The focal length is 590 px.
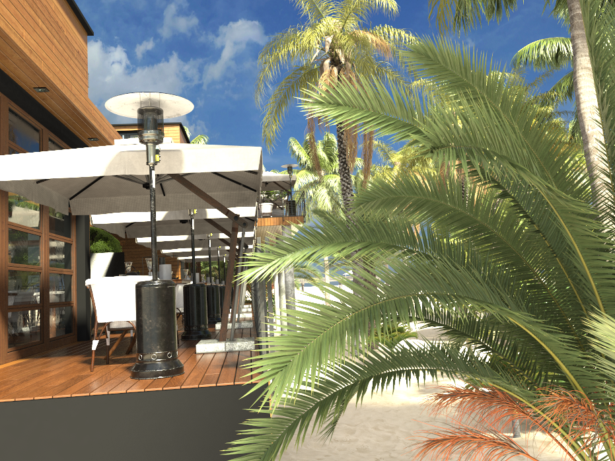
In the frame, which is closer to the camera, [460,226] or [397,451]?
[460,226]

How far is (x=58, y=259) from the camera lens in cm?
791

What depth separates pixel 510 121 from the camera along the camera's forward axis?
4358 mm

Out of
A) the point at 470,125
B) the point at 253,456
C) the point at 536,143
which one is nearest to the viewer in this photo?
the point at 470,125

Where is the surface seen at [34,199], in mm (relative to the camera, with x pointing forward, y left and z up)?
(6164, 2890, 333)

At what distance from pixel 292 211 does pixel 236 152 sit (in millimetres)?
17998

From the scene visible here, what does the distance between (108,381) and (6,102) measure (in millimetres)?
3660

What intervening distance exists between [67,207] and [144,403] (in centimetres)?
416

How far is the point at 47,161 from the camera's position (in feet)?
16.5

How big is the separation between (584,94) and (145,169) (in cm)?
864

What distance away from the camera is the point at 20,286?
21.5ft

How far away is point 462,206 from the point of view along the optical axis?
15.7 feet

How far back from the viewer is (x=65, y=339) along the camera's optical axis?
802cm

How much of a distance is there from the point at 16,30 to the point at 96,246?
11080mm

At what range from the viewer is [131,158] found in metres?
5.11

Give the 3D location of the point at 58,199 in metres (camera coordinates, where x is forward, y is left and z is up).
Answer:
(6.95, 2.97, 0.37)

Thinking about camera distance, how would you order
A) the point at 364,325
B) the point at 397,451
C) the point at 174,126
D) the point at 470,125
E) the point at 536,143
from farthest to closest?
the point at 174,126 > the point at 397,451 > the point at 536,143 > the point at 364,325 > the point at 470,125

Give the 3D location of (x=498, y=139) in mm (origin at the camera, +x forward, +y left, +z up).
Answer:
(2677, -873, 416)

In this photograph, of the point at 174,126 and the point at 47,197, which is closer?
the point at 47,197

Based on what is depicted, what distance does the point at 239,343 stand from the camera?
593 centimetres

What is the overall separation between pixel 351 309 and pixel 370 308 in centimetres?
10

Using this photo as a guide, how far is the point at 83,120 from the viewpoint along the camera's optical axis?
306 inches

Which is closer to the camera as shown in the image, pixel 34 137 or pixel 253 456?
pixel 253 456
